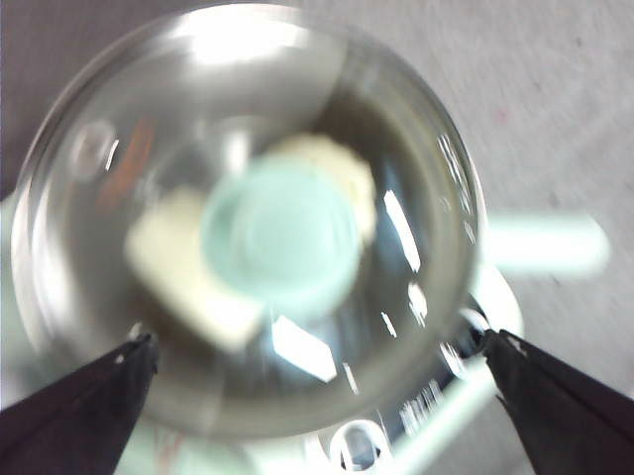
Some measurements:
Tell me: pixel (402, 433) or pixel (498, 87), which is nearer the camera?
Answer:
pixel (402, 433)
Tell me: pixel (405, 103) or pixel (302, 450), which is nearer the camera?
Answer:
pixel (405, 103)
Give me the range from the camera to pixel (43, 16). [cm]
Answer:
26.7
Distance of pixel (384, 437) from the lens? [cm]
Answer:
25.0
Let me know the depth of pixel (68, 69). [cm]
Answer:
27.1
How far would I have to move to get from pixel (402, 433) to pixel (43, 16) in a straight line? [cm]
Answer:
32.3
